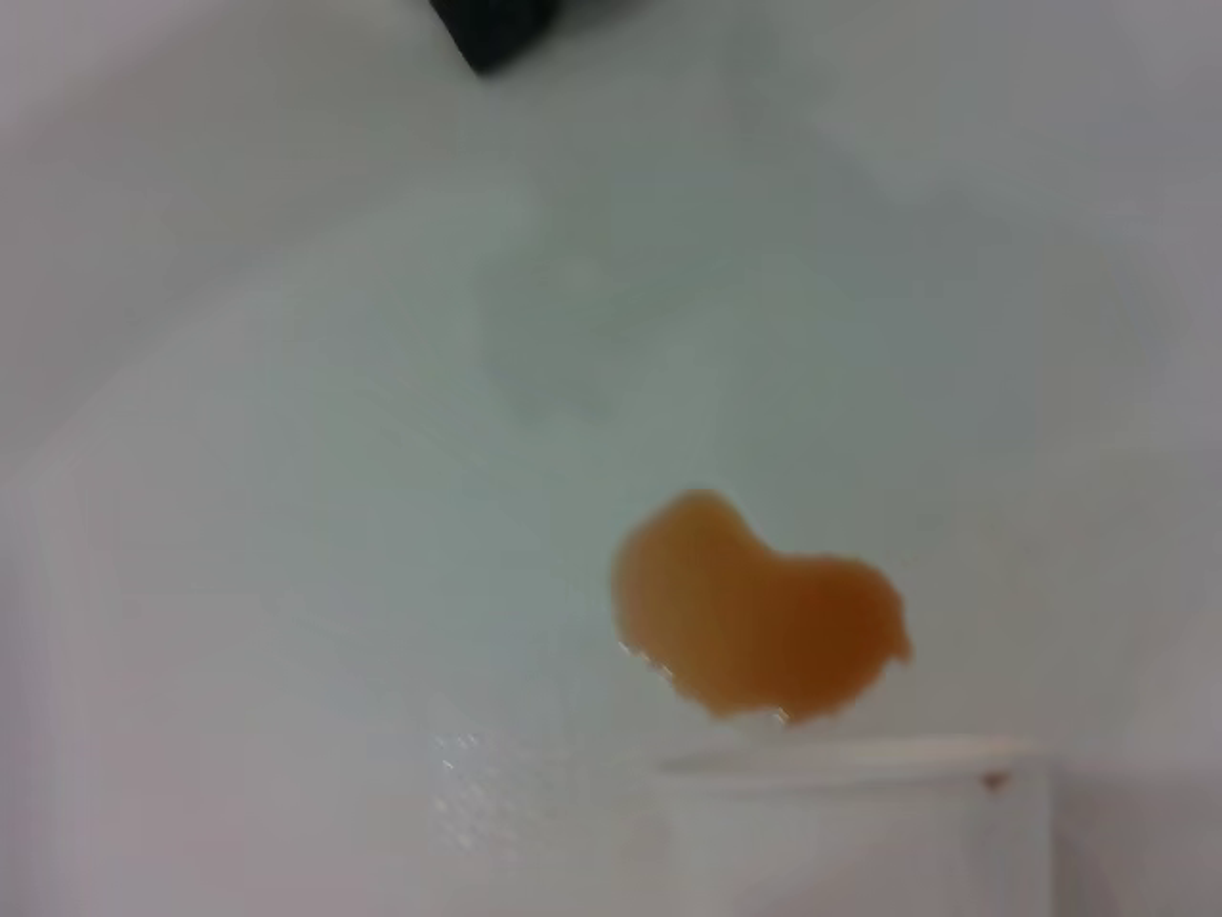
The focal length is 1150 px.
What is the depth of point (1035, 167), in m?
0.303
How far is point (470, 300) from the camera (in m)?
0.298
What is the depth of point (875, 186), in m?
0.303
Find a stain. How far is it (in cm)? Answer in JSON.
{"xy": [749, 625], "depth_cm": 26.7}
